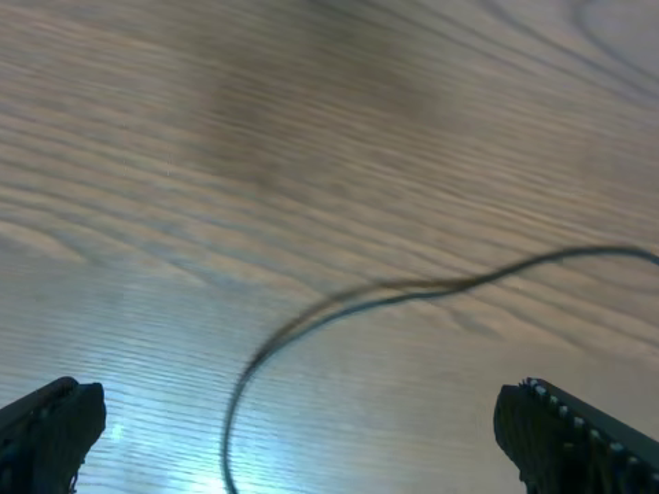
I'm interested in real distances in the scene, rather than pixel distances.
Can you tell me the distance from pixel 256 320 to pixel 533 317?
0.199 m

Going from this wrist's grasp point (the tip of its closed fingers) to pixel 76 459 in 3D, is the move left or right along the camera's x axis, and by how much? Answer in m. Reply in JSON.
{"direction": "left", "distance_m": 0.042}

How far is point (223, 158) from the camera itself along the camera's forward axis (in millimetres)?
279

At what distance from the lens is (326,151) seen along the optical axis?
0.295 m

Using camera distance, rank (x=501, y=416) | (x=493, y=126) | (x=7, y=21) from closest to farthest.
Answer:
1. (x=501, y=416)
2. (x=7, y=21)
3. (x=493, y=126)

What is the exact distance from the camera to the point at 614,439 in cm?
6.8

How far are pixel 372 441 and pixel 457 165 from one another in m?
0.198

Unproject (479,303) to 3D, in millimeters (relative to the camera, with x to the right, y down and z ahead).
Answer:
(105, 40, 320)

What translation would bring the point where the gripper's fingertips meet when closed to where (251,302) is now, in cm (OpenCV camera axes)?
(-4.3, 0.2, 18.9)

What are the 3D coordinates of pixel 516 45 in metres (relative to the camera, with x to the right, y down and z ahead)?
(0.134, -0.144, 0.327)

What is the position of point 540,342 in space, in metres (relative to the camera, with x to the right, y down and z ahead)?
(0.152, 0.069, 0.331)

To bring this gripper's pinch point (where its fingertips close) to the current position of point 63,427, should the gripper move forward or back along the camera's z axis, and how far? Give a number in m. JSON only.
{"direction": "back", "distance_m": 0.019}

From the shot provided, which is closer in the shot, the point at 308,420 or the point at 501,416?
the point at 501,416

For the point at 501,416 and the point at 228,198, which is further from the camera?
the point at 228,198

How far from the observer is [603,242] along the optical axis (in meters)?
0.343

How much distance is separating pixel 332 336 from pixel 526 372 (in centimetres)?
14.7

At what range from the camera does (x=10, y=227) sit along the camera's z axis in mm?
251

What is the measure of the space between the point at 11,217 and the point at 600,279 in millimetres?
402

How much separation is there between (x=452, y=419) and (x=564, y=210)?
0.172 meters

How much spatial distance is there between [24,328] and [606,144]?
41.8 cm

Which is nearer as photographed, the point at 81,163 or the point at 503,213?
the point at 81,163

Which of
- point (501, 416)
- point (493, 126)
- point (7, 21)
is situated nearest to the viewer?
point (501, 416)

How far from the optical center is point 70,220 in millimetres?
259

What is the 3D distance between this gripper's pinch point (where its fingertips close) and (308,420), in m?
0.213

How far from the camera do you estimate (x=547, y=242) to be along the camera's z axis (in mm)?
332

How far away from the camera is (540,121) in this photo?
1.086 ft

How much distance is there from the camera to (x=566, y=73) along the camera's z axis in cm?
33.6
